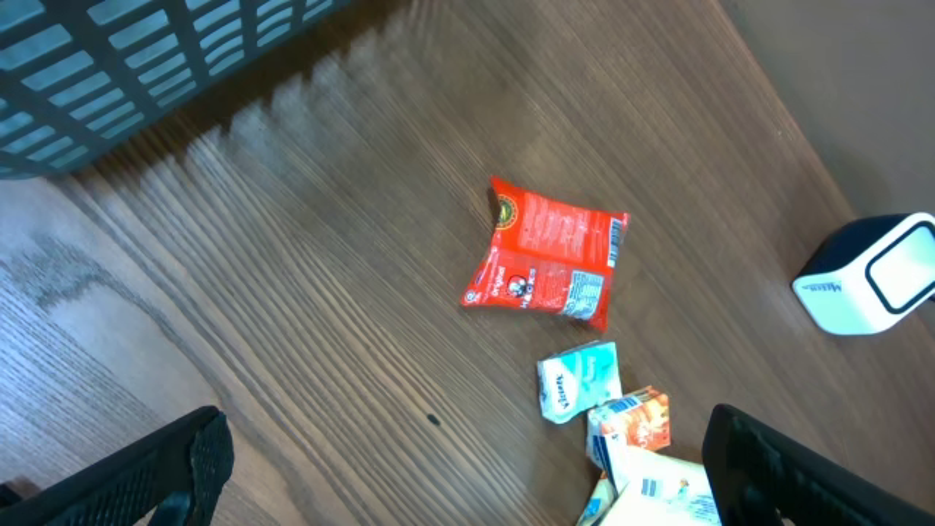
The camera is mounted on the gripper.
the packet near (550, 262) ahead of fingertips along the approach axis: 278 mm.
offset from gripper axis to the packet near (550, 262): Right 67 mm / down 97 mm.
